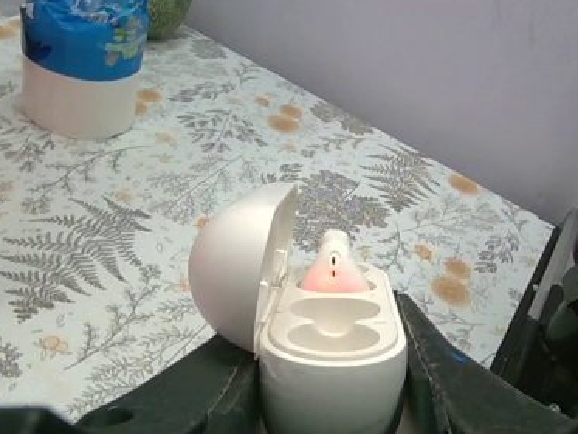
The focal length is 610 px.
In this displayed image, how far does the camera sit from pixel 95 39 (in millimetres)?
568

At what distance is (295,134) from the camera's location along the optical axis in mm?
748

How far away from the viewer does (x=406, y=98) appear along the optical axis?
0.823 meters

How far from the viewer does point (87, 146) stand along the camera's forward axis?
24.32 inches

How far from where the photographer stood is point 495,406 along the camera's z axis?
3.05 inches

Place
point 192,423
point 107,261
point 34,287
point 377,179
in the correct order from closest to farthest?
point 192,423, point 34,287, point 107,261, point 377,179

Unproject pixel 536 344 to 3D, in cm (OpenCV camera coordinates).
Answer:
(22.3, 11.5, 52.7)

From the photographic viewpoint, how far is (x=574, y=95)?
27.83 inches

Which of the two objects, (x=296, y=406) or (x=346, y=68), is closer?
(x=296, y=406)

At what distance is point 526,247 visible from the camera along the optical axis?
677mm

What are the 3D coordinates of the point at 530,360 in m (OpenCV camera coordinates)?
(0.212, 0.126, 0.512)

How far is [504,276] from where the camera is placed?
621 mm

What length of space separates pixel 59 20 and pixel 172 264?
0.795ft

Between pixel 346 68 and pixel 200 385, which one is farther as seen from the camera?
pixel 346 68

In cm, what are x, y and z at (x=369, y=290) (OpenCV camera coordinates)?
(1.5, 1.4, 11.5)

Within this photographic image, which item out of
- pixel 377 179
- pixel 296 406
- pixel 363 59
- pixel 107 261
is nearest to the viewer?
pixel 296 406

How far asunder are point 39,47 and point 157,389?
22.05 inches

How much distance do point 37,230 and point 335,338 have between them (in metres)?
0.461

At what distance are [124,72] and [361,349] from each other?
55.9 centimetres

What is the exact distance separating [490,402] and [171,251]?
46.7 cm

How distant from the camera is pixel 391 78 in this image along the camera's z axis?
0.823 m

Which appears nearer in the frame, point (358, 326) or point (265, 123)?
point (358, 326)

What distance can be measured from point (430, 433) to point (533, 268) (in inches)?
24.96
